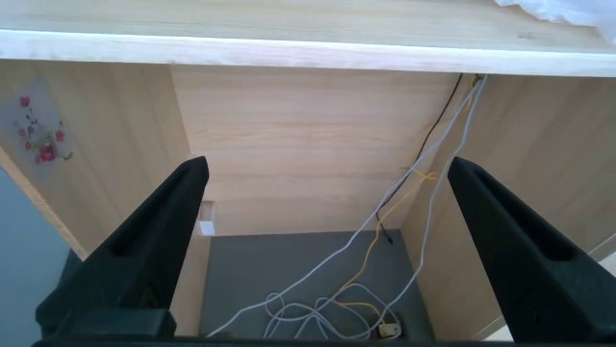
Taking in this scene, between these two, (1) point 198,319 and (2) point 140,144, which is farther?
(1) point 198,319

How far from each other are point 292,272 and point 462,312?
53.2cm

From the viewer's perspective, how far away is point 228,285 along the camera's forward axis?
3.547 feet

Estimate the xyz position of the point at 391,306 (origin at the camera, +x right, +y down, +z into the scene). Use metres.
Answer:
(0.273, 0.395, 1.078)

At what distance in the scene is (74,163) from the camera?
14.54 inches

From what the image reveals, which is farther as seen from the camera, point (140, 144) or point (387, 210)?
point (387, 210)

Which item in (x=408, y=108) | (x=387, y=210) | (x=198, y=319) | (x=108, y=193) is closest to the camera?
(x=108, y=193)

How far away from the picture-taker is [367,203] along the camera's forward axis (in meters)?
1.14

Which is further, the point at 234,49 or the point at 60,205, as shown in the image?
the point at 60,205

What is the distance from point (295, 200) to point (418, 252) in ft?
1.50

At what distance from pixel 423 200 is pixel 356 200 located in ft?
0.72

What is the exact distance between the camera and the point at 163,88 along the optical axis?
67.0cm

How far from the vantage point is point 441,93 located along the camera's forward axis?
83.5 cm

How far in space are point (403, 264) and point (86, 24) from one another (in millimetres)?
1150

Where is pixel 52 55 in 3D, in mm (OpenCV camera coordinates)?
(-151, -78, 191)

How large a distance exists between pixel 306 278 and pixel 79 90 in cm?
88.7

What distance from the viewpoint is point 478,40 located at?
0.22m

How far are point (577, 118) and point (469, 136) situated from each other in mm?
276

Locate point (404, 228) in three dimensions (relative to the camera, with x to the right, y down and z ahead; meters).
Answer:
(0.359, 0.158, 1.216)

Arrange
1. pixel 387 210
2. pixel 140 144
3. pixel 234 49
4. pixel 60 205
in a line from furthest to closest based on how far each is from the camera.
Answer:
pixel 387 210 → pixel 140 144 → pixel 60 205 → pixel 234 49

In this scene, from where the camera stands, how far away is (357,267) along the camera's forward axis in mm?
1150

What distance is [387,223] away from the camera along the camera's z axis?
121.9 centimetres

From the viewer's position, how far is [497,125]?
2.446ft
